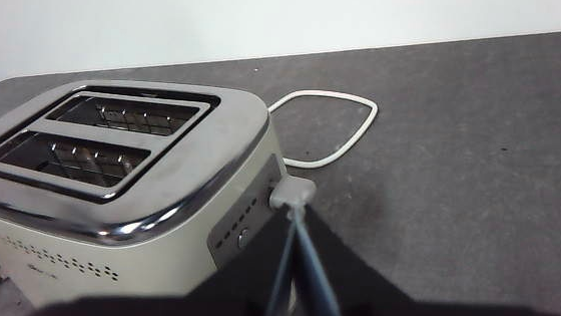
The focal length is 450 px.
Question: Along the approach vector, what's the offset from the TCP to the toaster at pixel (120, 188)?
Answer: About 121 mm.

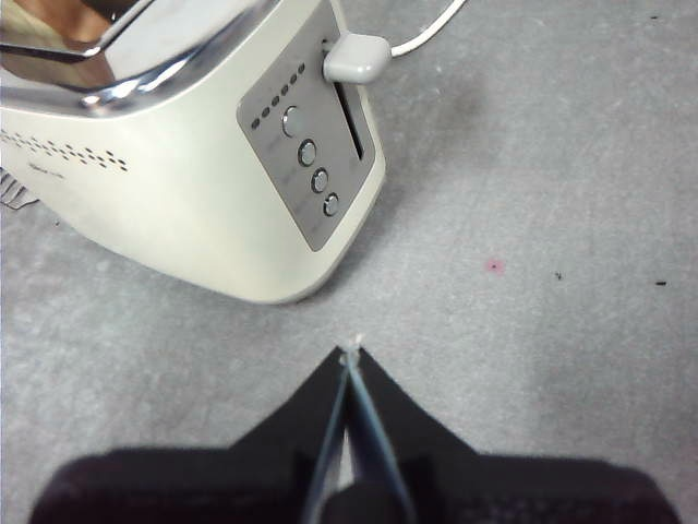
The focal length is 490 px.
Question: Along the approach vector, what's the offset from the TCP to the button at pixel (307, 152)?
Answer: About 139 mm.

